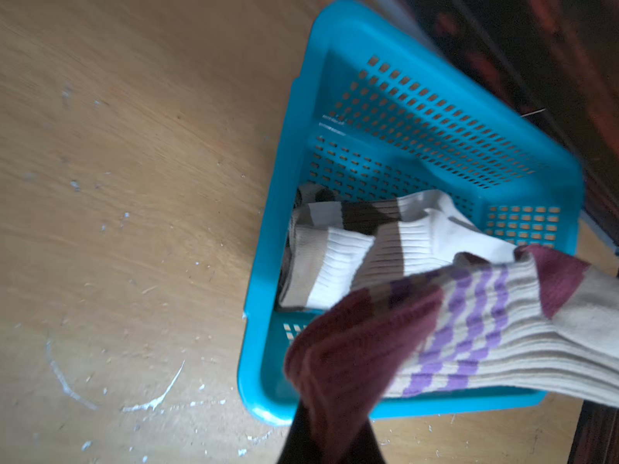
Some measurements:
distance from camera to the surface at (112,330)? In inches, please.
8.8 in or so.
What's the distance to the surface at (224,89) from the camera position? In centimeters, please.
24.9 cm or so.
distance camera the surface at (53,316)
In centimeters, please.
Somewhere near 20.9 cm.
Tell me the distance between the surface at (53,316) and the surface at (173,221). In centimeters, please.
approx 10.7 cm
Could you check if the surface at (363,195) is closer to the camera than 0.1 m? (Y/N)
N
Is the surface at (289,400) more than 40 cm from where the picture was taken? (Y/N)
N
